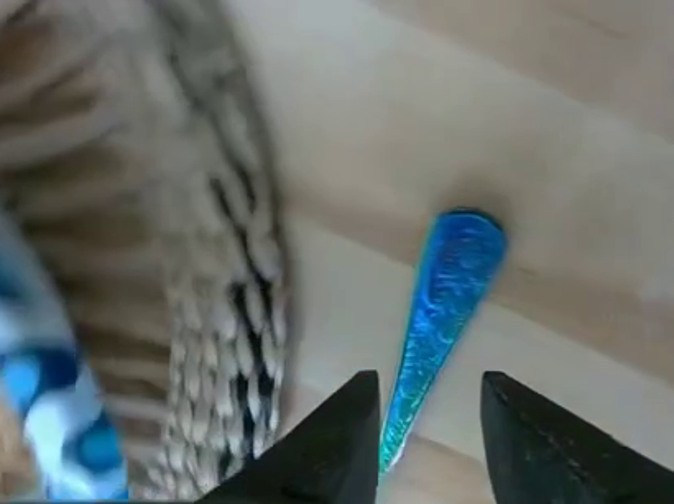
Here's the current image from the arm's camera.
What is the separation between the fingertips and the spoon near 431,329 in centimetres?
1.8 cm
